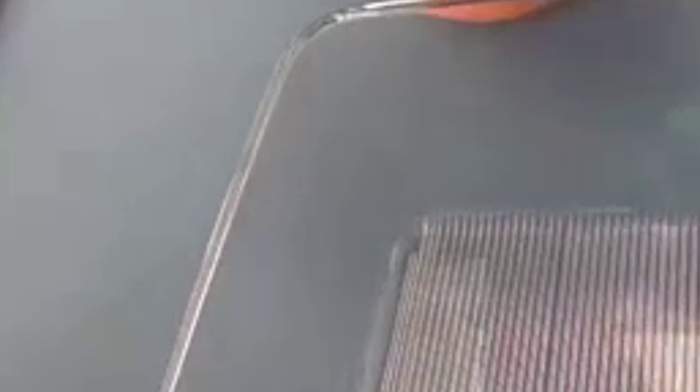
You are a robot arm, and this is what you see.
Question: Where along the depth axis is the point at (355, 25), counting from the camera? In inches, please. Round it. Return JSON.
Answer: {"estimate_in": 12}

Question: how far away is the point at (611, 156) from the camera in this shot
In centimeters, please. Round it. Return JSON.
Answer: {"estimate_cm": 32}

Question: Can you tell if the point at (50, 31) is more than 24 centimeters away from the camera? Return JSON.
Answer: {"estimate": true}

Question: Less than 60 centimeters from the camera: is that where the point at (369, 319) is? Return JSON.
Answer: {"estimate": true}

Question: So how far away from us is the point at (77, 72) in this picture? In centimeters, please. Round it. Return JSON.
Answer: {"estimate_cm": 51}

